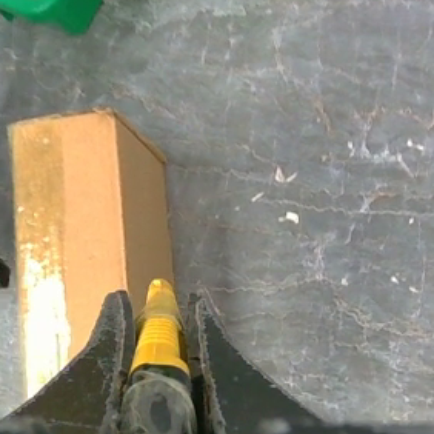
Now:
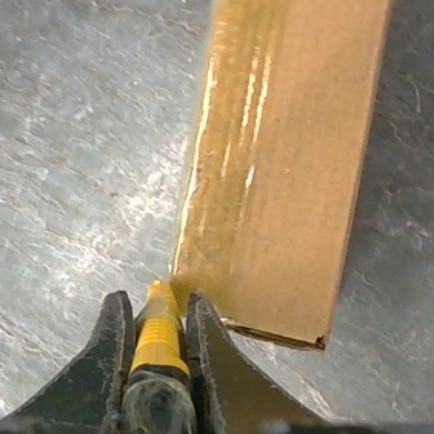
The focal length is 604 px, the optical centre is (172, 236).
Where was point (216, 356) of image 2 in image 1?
on the gripper
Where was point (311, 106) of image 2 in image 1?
hidden
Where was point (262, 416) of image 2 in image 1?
on the gripper
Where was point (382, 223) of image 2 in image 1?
hidden
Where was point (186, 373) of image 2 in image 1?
on the gripper
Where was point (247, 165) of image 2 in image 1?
hidden
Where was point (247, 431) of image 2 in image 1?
on the gripper
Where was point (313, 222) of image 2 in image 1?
hidden
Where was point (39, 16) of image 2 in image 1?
out of view
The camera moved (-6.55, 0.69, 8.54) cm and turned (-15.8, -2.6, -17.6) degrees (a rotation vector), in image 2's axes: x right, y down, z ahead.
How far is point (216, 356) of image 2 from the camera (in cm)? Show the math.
Match in image 1: it moves with the camera, so can't triangulate
Estimated depth ≈ 10.3 cm
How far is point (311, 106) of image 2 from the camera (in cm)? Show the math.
Match in image 1: hidden, so can't triangulate
Estimated depth ≈ 18.5 cm
